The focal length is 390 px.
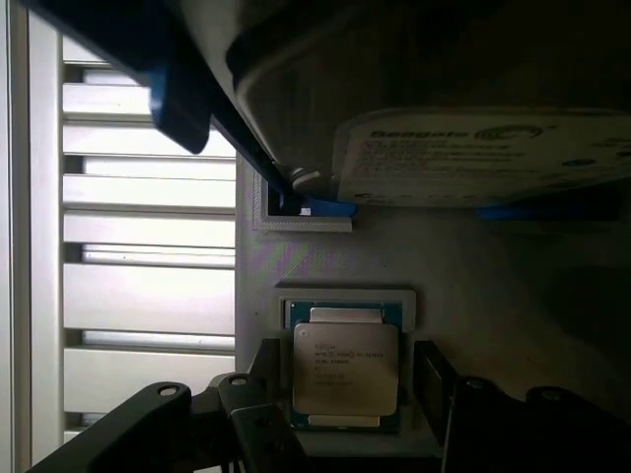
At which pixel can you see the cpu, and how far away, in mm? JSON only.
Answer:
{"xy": [346, 371], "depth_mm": 152}

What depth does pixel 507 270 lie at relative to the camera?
0.161 m

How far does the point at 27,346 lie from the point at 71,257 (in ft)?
0.155

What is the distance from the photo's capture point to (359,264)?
16.4 centimetres

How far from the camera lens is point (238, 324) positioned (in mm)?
167

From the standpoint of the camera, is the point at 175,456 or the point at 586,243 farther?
the point at 586,243

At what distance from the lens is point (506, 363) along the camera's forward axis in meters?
0.164

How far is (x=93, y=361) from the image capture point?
17.7 cm

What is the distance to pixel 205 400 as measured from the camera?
102mm

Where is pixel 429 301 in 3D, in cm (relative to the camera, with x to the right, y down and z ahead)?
(4.8, 2.5, 16.3)

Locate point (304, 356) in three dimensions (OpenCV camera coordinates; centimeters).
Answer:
(-0.4, 4.5, 15.3)

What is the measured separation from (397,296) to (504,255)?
4.9 cm

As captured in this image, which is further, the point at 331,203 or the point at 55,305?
the point at 55,305

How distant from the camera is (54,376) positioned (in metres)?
0.177

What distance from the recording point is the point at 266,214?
127 mm

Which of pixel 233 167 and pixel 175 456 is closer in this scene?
pixel 175 456

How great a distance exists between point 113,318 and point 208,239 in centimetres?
5.7

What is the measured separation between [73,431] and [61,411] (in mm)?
11
